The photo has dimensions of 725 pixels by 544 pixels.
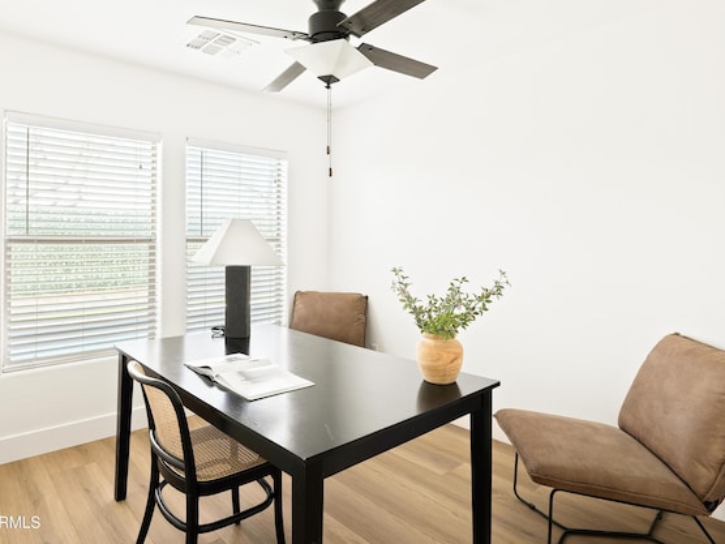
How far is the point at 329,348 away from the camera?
7.74ft

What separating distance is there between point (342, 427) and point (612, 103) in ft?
7.75

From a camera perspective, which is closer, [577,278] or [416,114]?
[577,278]

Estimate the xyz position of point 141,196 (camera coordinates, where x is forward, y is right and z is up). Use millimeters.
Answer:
(3345, -1604, 550)

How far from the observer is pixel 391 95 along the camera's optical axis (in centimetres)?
383

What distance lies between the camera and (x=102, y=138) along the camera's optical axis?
3.13 metres

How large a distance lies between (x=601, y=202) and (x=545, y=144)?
522 mm

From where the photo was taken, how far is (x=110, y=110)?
10.3 ft

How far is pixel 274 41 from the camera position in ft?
9.17

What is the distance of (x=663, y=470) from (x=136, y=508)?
2.46 m

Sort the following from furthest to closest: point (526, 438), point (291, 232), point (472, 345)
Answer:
point (291, 232)
point (472, 345)
point (526, 438)

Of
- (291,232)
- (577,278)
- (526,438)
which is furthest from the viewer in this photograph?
(291,232)

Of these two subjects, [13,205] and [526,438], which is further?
[13,205]

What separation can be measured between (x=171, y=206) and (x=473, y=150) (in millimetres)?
2265

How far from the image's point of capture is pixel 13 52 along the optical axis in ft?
9.06

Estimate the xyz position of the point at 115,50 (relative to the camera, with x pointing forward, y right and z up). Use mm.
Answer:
(2967, -1593, 1431)

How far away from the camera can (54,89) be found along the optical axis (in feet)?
9.54

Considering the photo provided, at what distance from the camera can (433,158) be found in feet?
11.6

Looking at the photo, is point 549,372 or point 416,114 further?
point 416,114

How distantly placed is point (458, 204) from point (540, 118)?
2.59ft

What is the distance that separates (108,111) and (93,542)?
257 centimetres

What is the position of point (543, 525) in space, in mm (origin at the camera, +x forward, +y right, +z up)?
(2227, 872, -1220)

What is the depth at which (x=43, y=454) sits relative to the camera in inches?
115
